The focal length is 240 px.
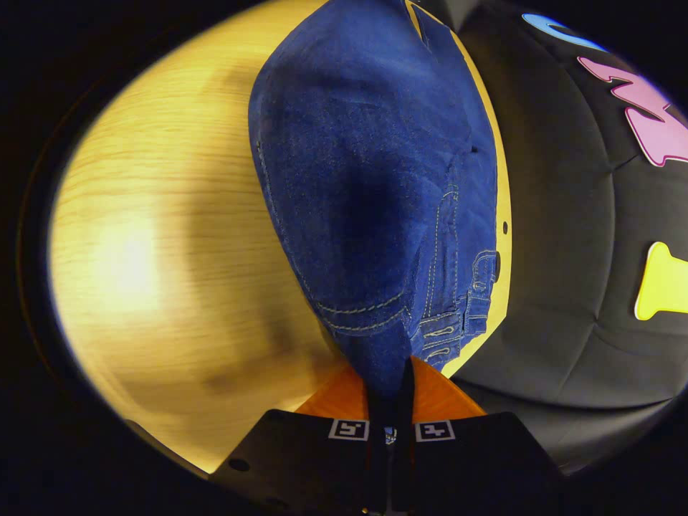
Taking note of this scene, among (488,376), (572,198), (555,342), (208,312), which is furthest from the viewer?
(488,376)

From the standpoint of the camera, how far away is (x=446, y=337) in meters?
0.169

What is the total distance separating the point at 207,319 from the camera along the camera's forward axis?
0.086 meters

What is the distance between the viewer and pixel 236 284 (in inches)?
3.76

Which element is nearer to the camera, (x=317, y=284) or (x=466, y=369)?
(x=317, y=284)

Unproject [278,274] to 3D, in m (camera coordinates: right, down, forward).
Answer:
(-0.032, 0.009, 0.109)

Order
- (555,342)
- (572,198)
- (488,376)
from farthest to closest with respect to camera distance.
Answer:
(488,376)
(555,342)
(572,198)

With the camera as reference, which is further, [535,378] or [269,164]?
[535,378]

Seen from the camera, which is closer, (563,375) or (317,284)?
(317,284)

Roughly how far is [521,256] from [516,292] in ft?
0.298

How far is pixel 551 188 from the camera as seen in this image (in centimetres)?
27.6

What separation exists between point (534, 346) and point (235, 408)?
22.00 inches

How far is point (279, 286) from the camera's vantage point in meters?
0.109

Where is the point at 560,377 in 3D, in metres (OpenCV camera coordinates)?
(0.468, 0.313, 0.267)

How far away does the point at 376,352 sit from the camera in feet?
0.328

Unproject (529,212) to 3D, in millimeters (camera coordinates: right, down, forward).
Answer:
(359, -108, 336)

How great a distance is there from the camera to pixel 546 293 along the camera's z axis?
0.320 m

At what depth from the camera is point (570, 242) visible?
0.262 metres

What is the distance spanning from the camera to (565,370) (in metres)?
0.260

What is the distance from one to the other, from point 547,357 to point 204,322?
59.1 centimetres

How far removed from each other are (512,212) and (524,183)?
79mm

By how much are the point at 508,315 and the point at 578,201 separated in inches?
13.00

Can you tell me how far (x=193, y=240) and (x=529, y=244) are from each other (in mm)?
509
